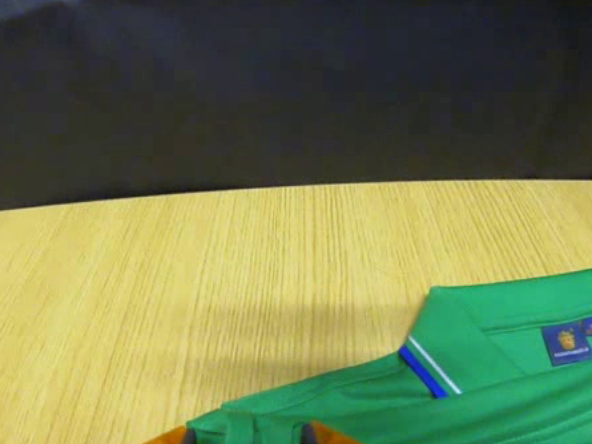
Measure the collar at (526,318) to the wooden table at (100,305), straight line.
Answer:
23.2 centimeters.
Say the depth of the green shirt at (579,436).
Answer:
13.5 centimeters.
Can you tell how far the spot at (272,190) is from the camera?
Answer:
29.6 centimeters.
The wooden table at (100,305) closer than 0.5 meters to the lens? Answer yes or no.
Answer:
Yes.
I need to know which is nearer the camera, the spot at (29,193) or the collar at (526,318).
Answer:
The collar at (526,318).
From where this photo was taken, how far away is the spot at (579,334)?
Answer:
18.0 centimeters.
